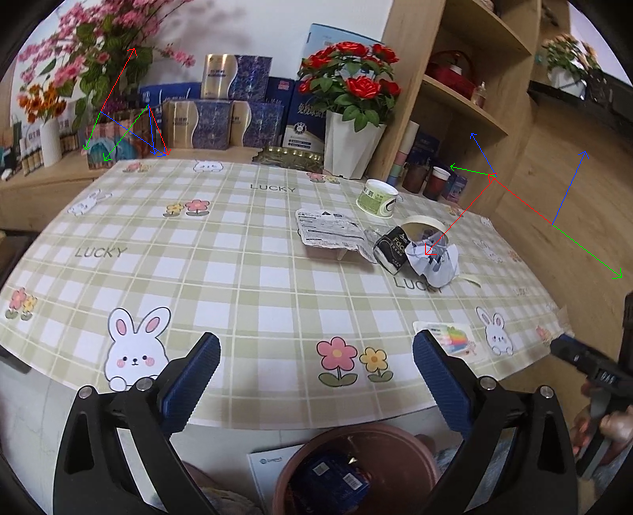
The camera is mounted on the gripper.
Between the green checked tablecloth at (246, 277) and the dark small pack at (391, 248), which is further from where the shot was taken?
the dark small pack
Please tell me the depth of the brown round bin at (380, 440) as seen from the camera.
around 32.3 cm
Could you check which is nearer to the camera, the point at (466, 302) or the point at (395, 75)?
the point at (466, 302)
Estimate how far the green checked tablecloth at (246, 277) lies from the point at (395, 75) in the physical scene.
around 72.8 cm
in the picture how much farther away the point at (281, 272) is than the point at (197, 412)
around 14.4 cm
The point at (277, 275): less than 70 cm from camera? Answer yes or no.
yes
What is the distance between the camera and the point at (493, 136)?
around 62.3 cm
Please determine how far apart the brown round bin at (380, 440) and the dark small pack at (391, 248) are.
around 32.2 cm
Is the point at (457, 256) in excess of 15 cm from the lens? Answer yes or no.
yes
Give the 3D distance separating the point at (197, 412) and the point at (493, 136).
around 106.0 cm
